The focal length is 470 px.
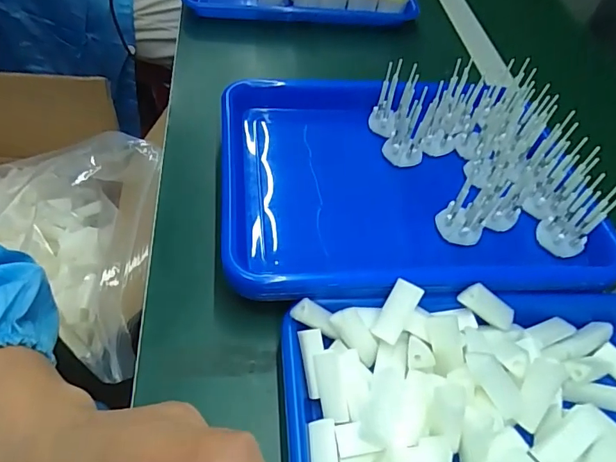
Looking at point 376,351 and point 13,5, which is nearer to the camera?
point 376,351

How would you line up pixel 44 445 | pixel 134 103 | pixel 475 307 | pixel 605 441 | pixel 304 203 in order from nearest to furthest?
pixel 44 445 < pixel 605 441 < pixel 475 307 < pixel 304 203 < pixel 134 103

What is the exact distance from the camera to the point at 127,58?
104.2 cm

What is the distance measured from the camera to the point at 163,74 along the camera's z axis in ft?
3.624

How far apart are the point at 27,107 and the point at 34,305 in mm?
479

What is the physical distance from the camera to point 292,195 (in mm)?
433

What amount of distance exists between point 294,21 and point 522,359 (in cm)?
51.9

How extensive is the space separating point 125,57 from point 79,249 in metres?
0.611

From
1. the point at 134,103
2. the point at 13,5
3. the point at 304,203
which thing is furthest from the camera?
the point at 134,103

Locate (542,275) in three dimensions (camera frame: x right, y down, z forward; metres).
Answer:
(0.183, 0.034, 0.390)

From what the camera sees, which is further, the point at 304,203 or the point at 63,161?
the point at 63,161

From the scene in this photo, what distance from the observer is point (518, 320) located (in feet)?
1.286

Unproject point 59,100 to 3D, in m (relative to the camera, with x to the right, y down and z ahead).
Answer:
(-0.358, -0.189, 0.641)

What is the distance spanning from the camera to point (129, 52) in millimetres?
1027

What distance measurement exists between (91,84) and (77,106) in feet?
0.193

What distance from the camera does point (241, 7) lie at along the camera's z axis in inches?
24.38

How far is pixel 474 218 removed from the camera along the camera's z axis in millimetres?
409

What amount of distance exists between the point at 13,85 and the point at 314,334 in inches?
22.35

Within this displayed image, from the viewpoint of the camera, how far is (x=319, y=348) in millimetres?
337

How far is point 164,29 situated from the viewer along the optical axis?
0.998 meters

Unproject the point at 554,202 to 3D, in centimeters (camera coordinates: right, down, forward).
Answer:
(22.0, -2.7, 44.1)

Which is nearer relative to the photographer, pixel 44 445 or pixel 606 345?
pixel 44 445

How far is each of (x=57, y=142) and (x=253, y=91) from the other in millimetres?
410
